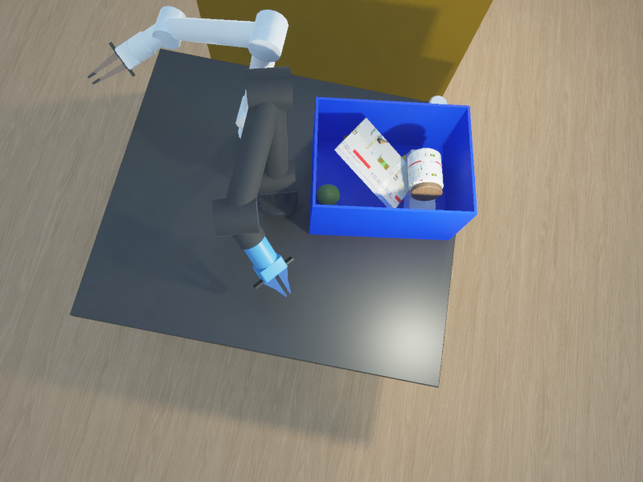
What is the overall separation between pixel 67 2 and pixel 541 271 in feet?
8.482

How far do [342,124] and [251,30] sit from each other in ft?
1.373

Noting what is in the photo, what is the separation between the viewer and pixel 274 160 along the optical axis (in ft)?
3.724

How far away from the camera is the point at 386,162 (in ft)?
4.153

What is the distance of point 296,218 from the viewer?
1.377 metres

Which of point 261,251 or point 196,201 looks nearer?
point 261,251

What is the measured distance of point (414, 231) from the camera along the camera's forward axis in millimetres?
1318

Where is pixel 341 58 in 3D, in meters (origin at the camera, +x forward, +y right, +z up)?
(1.931, 0.082, 0.728)

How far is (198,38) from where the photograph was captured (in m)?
1.134

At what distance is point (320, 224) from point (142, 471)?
4.105 ft

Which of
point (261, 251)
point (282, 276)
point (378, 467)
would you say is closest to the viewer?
point (261, 251)

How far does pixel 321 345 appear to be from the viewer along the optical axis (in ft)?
4.203

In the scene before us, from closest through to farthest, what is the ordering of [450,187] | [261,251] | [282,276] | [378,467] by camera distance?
[261,251] < [282,276] < [450,187] < [378,467]

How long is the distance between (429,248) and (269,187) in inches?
19.40

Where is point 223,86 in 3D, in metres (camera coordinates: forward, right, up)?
(1.483, -0.301, 0.473)

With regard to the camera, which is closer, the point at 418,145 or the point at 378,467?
the point at 418,145

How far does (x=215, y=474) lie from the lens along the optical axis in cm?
183.2

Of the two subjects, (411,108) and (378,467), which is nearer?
(411,108)

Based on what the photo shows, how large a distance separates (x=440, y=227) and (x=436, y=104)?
0.319 metres

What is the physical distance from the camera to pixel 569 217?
221.9 cm

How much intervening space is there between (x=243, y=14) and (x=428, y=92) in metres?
0.805

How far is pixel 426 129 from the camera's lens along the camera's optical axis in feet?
4.495

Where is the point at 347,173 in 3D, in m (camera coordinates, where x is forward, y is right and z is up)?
(1.422, 0.077, 0.199)
